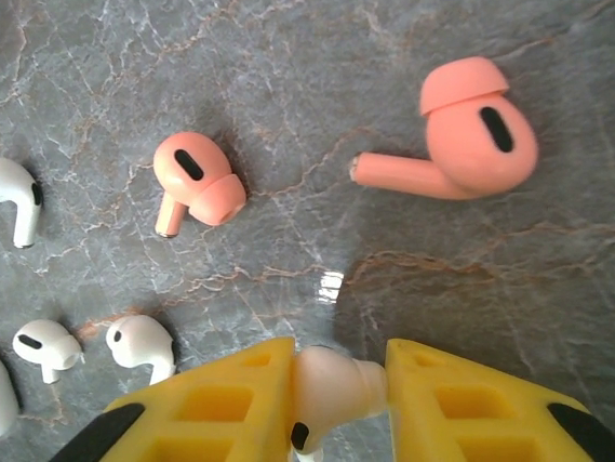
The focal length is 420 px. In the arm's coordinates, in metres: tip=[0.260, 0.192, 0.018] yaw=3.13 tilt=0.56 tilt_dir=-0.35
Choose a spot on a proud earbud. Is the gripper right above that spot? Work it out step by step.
Proud earbud: pixel (197, 180)
Where the gripper would land: (346, 357)
Error right in the picture ~ -0.032 m
Error up in the picture ~ 0.038 m
Picture right, in the arm's axes = (cos(yaw), sin(yaw)) = (cos(3.13), sin(3.13)) = (-1.000, 0.012)
Picture up, in the arm's axes = (-sin(yaw), cos(yaw)) = (-0.012, -1.000)
Move = error right * picture right + error up * picture up = -0.032 * (-1.000, 0.012) + 0.038 * (-0.012, -1.000) = (0.032, -0.038) m
Target = tip + move = (0.260, 0.192) + (0.032, -0.038) = (0.292, 0.154) m
Distance to move = sqrt(0.032**2 + (-0.038)**2) = 0.050 m
Lined up (within 0.02 m)? 0.050 >= 0.02, so no
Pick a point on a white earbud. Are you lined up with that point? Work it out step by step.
White earbud: pixel (14, 185)
Where the gripper would land: (346, 357)
Error right in the picture ~ -0.126 m
Error up in the picture ~ 0.025 m
Picture right, in the arm's axes = (cos(yaw), sin(yaw)) = (cos(3.13), sin(3.13)) = (-1.000, 0.012)
Picture up, in the arm's axes = (-sin(yaw), cos(yaw)) = (-0.012, -1.000)
Move = error right * picture right + error up * picture up = -0.126 * (-1.000, 0.012) + 0.025 * (-0.012, -1.000) = (0.126, -0.027) m
Target = tip + move = (0.260, 0.192) + (0.126, -0.027) = (0.386, 0.165) m
Distance to move = sqrt(0.126**2 + (-0.027)**2) = 0.129 m
Lined up (within 0.02 m)? 0.129 >= 0.02, so no
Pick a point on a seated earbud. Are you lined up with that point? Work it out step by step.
Seated earbud: pixel (43, 342)
Where the gripper would land: (346, 357)
Error right in the picture ~ -0.125 m
Error up in the picture ~ -0.034 m, after correcting for the viewing angle (in raw pixels, the point is above the landing spot)
Picture right, in the arm's axes = (cos(yaw), sin(yaw)) = (cos(3.13), sin(3.13)) = (-1.000, 0.012)
Picture up, in the arm's axes = (-sin(yaw), cos(yaw)) = (-0.012, -1.000)
Move = error right * picture right + error up * picture up = -0.125 * (-1.000, 0.012) + (-0.034) * (-0.012, -1.000) = (0.125, 0.033) m
Target = tip + move = (0.260, 0.192) + (0.125, 0.033) = (0.385, 0.225) m
Distance to move = sqrt(0.125**2 + 0.033**2) = 0.129 m
Lined up (within 0.02 m)? 0.129 >= 0.02, so no
